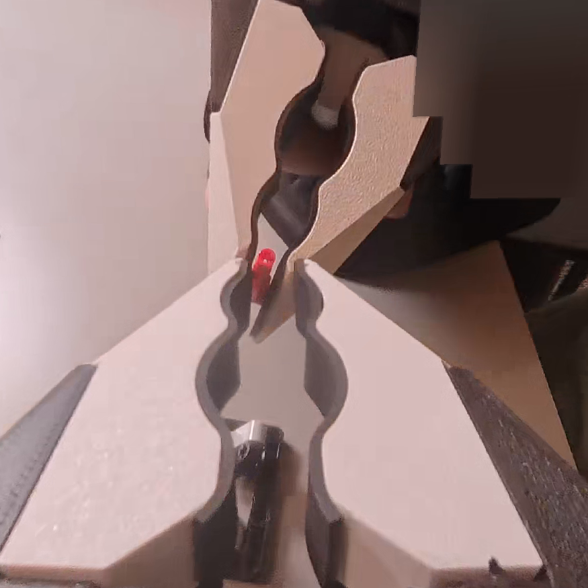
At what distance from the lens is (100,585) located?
0.061 meters

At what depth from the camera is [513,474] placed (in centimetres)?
7.6

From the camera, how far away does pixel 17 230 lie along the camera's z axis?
0.935 feet

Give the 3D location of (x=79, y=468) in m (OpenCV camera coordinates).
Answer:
(-0.030, 0.025, 0.074)

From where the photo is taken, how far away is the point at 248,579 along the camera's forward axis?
18.0 cm

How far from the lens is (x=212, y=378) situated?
0.316 ft

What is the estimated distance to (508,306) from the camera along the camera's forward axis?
0.906ft

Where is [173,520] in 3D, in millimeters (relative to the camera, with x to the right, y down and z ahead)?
(-15, 29, 67)

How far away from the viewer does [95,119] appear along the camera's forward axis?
1.173 feet

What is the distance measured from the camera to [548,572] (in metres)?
0.064

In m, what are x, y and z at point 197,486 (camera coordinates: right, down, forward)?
(-0.013, 0.027, 0.072)

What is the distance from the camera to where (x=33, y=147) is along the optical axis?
0.334 meters
